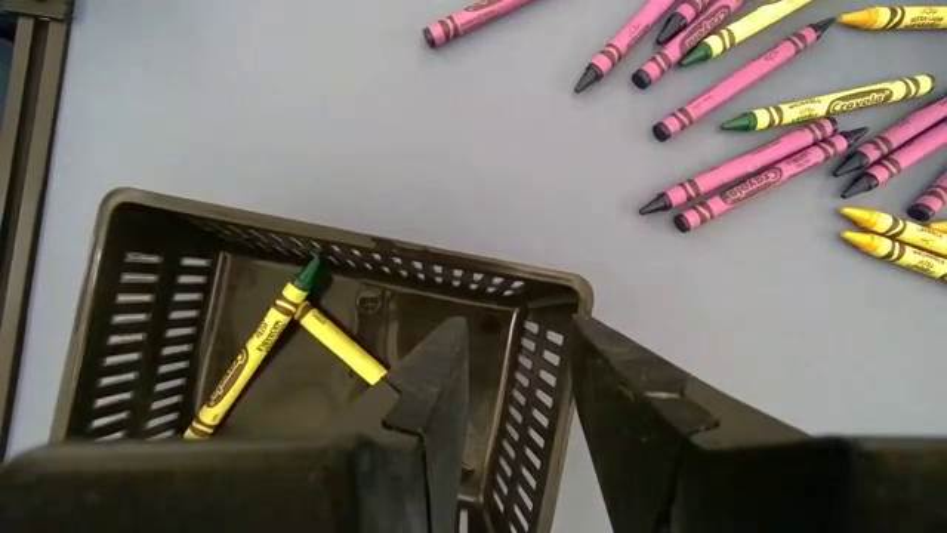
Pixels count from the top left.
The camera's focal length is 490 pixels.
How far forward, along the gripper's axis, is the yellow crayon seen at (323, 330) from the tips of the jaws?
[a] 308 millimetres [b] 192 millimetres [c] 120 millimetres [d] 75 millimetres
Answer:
[d]
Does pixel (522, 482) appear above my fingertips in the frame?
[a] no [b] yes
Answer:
[a]
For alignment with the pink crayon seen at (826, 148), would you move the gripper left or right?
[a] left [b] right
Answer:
[b]
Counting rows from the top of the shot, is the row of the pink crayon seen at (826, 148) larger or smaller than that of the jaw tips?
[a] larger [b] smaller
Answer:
[b]
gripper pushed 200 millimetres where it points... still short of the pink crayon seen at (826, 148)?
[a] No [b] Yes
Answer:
[a]
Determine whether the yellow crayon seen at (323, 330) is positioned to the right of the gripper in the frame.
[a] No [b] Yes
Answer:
[a]
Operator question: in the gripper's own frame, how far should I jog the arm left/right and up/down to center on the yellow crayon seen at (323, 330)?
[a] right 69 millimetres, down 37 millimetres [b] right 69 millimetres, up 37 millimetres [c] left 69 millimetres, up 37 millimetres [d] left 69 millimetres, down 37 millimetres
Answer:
[d]
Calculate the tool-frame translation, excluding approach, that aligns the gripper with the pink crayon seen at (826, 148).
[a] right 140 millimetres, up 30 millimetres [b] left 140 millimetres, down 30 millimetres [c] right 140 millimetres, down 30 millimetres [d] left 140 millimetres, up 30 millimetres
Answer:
[a]
